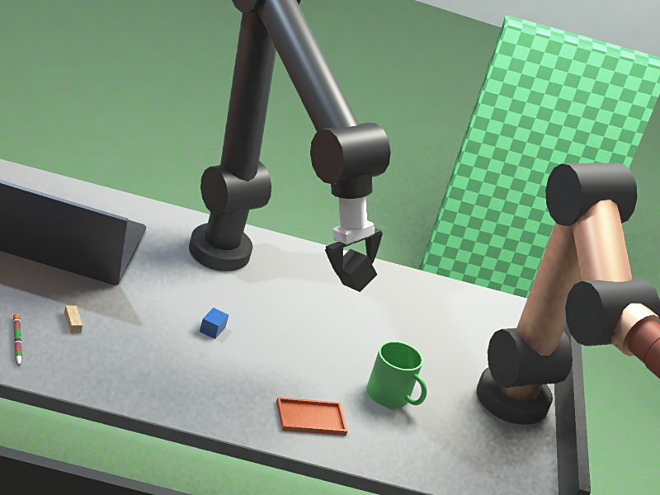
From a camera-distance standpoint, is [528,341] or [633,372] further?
[633,372]

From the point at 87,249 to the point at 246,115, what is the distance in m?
0.38

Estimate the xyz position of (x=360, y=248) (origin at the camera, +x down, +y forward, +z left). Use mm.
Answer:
(4, 4610, -89)

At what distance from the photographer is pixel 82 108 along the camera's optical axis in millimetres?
4868

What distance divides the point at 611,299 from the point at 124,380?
84.3cm

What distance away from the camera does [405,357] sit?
9.536 ft

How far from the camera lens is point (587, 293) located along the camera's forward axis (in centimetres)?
259.5

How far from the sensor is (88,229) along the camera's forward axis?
112.57 inches

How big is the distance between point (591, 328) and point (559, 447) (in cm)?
36.8

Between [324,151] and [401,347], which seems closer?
[324,151]

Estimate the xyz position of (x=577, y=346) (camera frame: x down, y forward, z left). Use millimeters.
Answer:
(186, 3005, -466)

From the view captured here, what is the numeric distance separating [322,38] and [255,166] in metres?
2.73

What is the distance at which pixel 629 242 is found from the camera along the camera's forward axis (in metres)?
5.03

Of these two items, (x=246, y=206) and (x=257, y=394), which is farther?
(x=246, y=206)

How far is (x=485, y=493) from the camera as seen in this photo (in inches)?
108.10

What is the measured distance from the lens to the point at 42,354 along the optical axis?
275.8 centimetres

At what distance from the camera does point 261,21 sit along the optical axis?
2.87m
